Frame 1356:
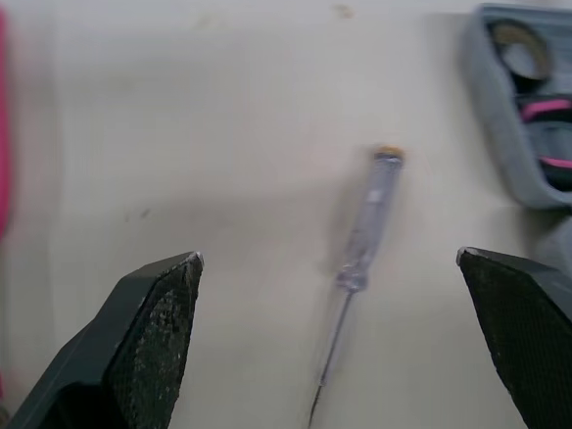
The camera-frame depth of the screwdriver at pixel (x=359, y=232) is 164 mm.
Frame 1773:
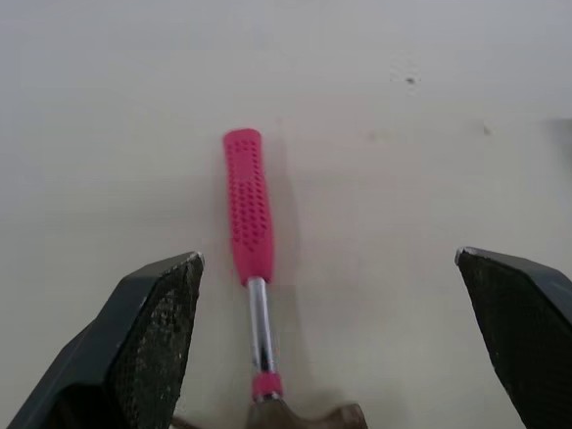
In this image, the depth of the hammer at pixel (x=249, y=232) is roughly 187 mm.
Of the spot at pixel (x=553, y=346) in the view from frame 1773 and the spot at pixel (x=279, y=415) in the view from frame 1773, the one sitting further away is the spot at pixel (x=279, y=415) in the view from frame 1773.
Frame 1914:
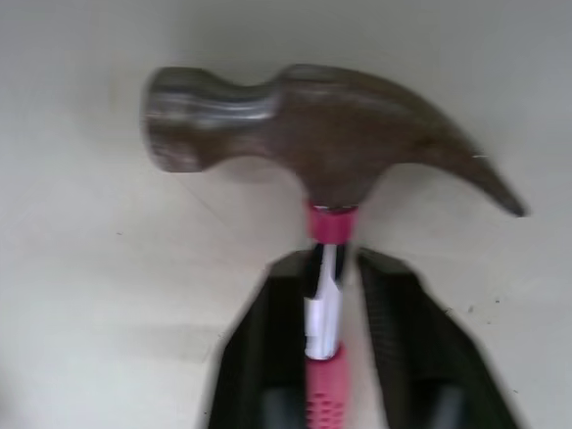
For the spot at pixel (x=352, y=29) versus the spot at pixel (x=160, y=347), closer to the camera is the spot at pixel (x=352, y=29).
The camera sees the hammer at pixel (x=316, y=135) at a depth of 72 mm.
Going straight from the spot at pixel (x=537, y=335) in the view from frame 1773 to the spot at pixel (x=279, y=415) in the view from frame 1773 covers 102 mm.
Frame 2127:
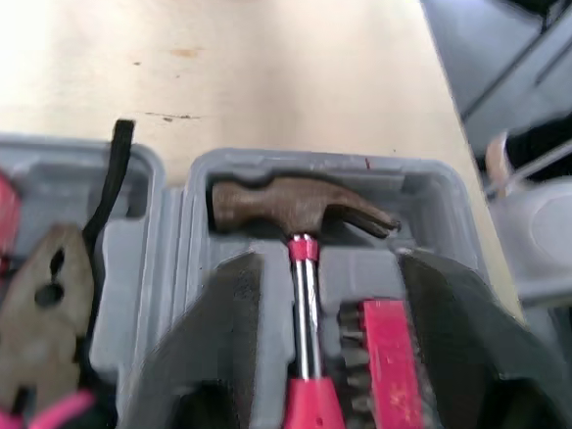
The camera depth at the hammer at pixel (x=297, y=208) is 155 mm.
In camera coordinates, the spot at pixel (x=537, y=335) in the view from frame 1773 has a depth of 68 mm.
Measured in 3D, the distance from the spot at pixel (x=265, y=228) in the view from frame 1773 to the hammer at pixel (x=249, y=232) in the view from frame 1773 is 9 mm.
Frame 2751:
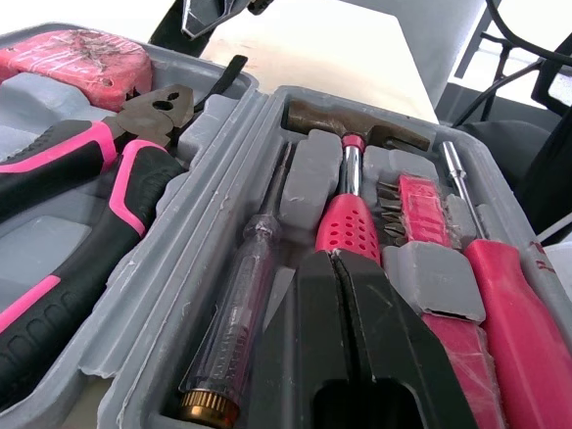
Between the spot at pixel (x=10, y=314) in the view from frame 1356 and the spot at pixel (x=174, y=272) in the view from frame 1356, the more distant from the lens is the spot at pixel (x=10, y=314) in the view from frame 1356.
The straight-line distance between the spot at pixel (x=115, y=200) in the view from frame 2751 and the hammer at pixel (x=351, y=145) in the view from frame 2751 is 105 mm.
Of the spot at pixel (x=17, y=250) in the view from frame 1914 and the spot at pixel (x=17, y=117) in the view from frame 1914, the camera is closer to the spot at pixel (x=17, y=117) in the view from frame 1914.
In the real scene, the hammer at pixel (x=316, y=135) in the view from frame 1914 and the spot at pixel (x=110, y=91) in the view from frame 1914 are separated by 46 mm, point to point.
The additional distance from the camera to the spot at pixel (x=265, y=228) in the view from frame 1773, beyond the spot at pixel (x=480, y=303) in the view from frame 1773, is 102 mm.
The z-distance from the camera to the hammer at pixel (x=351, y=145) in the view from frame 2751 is 178 mm.
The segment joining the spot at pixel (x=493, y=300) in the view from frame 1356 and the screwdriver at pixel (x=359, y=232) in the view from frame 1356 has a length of 82 mm.
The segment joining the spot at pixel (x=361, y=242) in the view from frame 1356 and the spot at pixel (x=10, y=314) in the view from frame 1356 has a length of 133 mm.
